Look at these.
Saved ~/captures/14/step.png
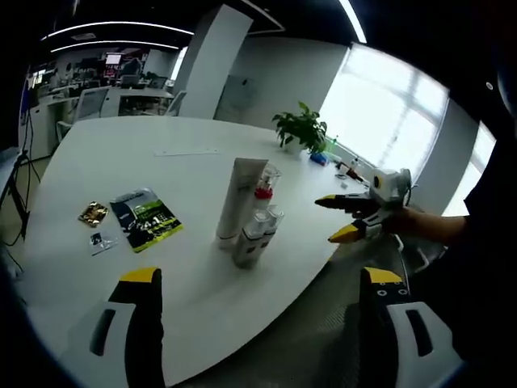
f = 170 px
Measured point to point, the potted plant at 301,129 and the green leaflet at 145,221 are 1.00 meters apart.
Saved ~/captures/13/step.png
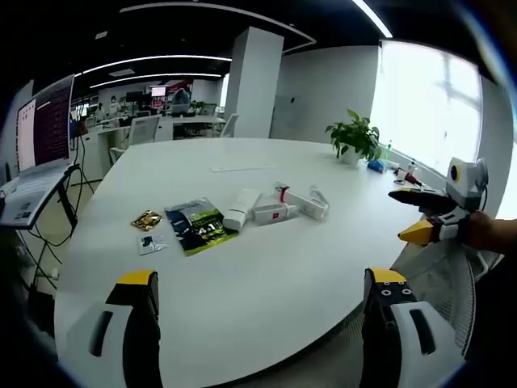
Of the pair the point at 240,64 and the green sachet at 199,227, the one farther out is the point at 240,64.
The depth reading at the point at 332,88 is 2.45 meters.
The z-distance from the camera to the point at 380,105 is 1.83 meters.
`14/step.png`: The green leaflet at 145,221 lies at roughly 0.28 meters from the camera.
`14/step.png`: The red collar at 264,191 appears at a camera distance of 0.29 meters.
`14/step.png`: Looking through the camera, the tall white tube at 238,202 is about 0.27 meters away.
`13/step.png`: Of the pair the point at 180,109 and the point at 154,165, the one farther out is the point at 180,109.
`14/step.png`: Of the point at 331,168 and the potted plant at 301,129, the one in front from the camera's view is the potted plant at 301,129.
